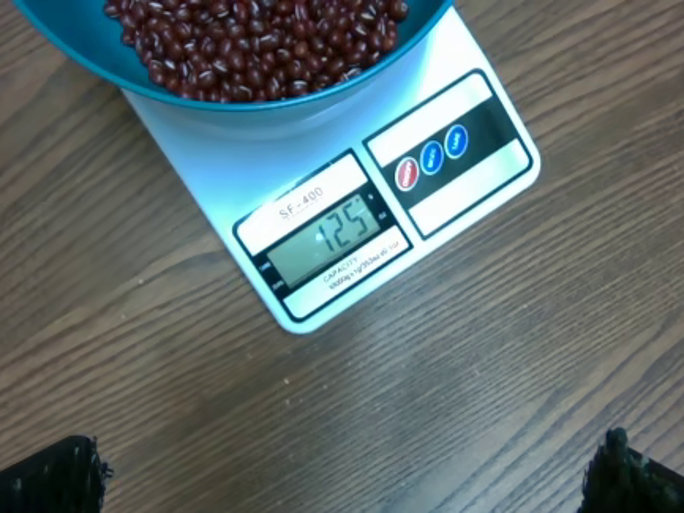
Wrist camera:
What's the forward offset of the white scale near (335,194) from the fingertips along the tool axis? Reply in plain English.
The approach depth from the fingertips to the white scale is about 16.6cm.
how much to nudge the hand left or right for the display near (335,234)
Reply in plain English.
The left/right gap between the gripper fingers and the display near (335,234) measures 0.8cm left.
how far till the fingertips are even with the display near (335,234)
Reply in plain English.
Projected onto the approach axis, the distance from the fingertips to the display near (335,234) comes to 16.2cm.
